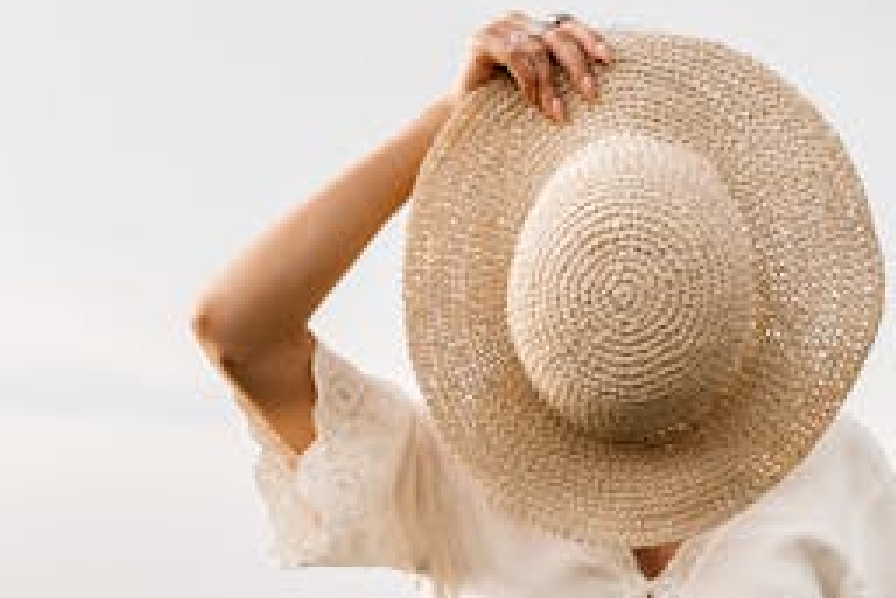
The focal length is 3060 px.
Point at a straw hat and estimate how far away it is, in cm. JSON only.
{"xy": [638, 288], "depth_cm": 251.0}
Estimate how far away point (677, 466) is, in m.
2.62
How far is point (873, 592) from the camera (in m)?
2.75
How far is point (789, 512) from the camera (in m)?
2.72
